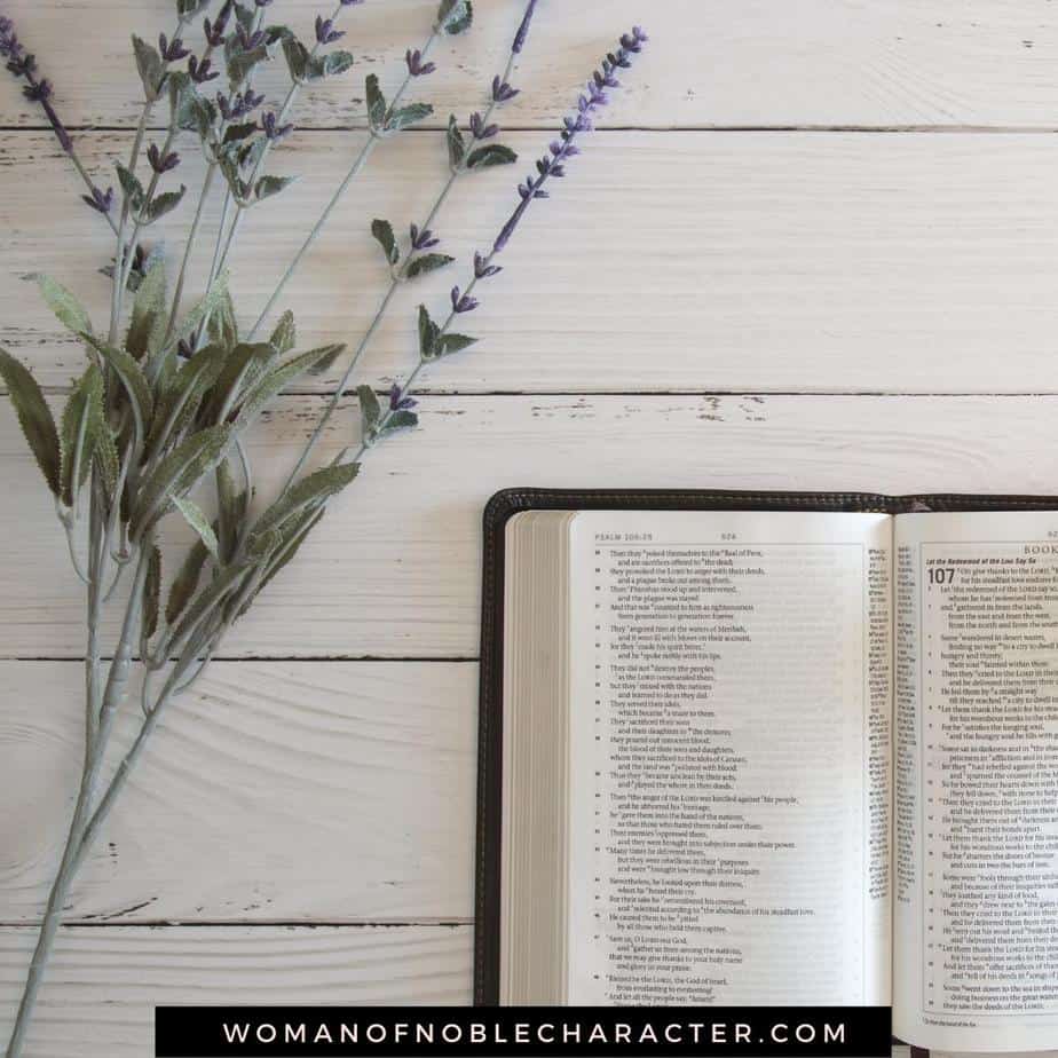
Can you tell how far the green leaf at (79, 433) is from the camera? Measure in millimeters. Roughly is fine.
466
What is the depth value of the floral stem at (336, 198)? Measure in millimeters. Roughly is fine.
508
how far is the purple lavender flower at (573, 129) from the green leaf at (79, 433) in real life
Measure in millimeters. Roughly is fine.
191
Depth to the purple lavender flower at (573, 129), please. Measure in millimeters. Roughly is fine.
514
